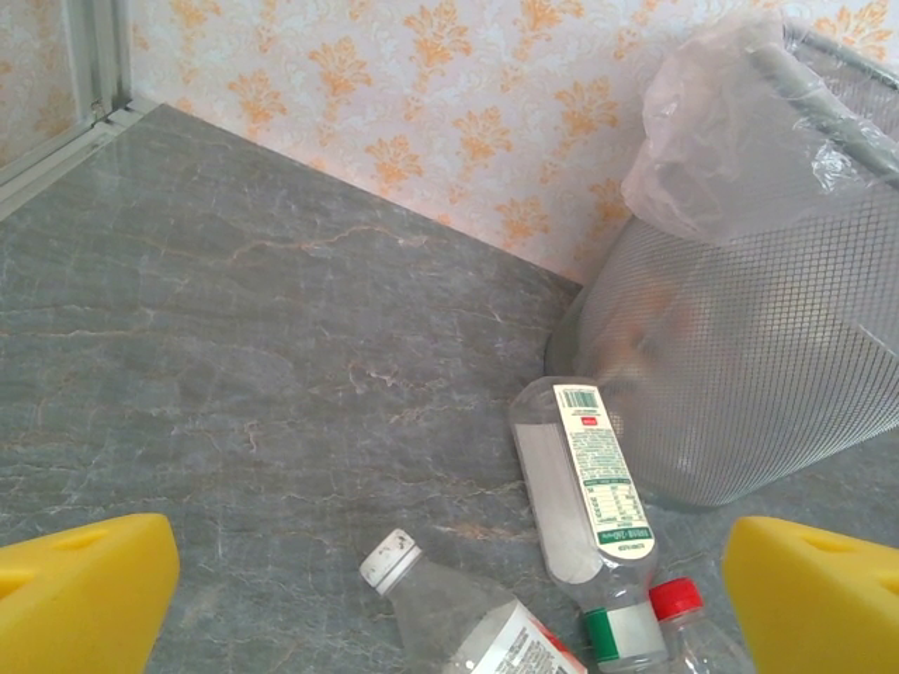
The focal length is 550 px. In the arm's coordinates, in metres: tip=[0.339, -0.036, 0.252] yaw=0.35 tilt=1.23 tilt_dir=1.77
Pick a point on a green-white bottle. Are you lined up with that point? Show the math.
Green-white bottle: at (590, 485)
Where the gripper would land, going straight down: below the image
Error right in the image: about 0.165 m
Error up in the image: about 0.128 m
Image right, in the arm's axes = (cos(yaw), sin(yaw)) = (cos(0.35), sin(0.35)) = (0.939, 0.343)
Image up, in the arm's axes = (-sin(yaw), cos(yaw)) = (-0.343, 0.939)
Move = error right * image right + error up * image up = 0.165 * (0.939, 0.343) + 0.128 * (-0.343, 0.939) = (0.111, 0.177) m
Target = tip + move = (0.339, -0.036) + (0.111, 0.177) = (0.450, 0.141) m
Distance to move = sqrt(0.111^2 + 0.177^2) = 0.209 m
Lined up (within 0.02 m)? 0.209 >= 0.02, so no
